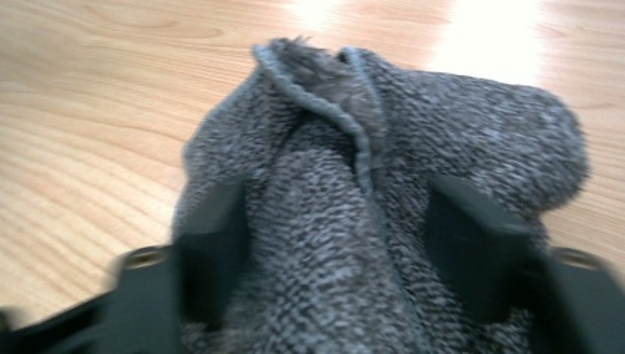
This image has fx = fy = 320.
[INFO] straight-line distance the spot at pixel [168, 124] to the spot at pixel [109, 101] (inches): 1.9
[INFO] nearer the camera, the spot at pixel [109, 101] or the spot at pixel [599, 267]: spot at pixel [599, 267]
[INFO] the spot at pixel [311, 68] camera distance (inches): 3.1
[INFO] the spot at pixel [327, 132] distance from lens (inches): 3.2
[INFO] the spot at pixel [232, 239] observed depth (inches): 2.9
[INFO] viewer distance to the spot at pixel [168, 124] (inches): 6.7
